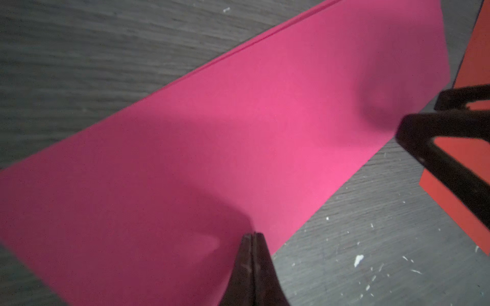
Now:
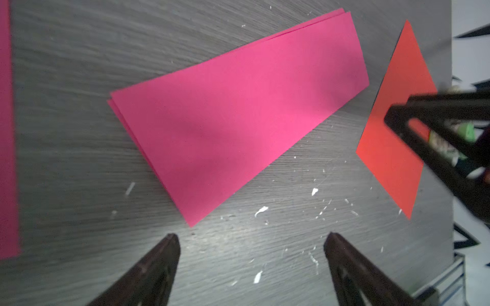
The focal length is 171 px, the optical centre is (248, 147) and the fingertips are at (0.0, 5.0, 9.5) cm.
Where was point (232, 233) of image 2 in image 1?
out of view
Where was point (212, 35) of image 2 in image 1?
[165, 39]
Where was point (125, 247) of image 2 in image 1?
out of view
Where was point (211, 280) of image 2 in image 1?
out of view
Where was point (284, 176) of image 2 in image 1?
[310, 252]
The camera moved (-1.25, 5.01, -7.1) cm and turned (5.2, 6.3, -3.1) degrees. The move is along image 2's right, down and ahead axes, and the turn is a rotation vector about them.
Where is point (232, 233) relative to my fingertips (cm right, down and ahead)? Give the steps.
Match in image 1: out of view, so can't triangulate
Depth ≈ 15.4 cm
Right of the camera ≈ -1.5 cm
Down from the camera ≈ 7.2 cm
Offset = (right, down, depth) - fingertips = (-1.5, 7.2, 15.4) - (0.0, 5.0, 9.5) = (-1.5, 2.2, 5.9) cm
Between the fingers? no
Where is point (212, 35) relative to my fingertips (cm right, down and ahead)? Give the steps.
Match in image 1: (165, 39)
Lens distortion: small
Without the rotation = (165, 39) rotated by (-5.2, -6.3, 3.1) degrees = (151, 49)
Disparity in x = 151 - 212 = -61 px
Pixels from centre = 151 - 248 = -97 px
Depth = (focal length · move right - pixels from centre · move ahead) / disparity = (171 · (-1.25) - (-97) · (-7.1)) / (-61) = (-213.75 - 688.7) / (-61) = -902.45 / (-61) = 14.8 cm
Right of the camera ≈ -3.1 cm
Down from the camera ≈ -9.1 cm
Offset = (right, down, depth) - fingertips = (-3.1, -9.1, 14.8) - (0.0, 5.0, 9.5) = (-3.1, -14.1, 5.3) cm
Between the fingers? no
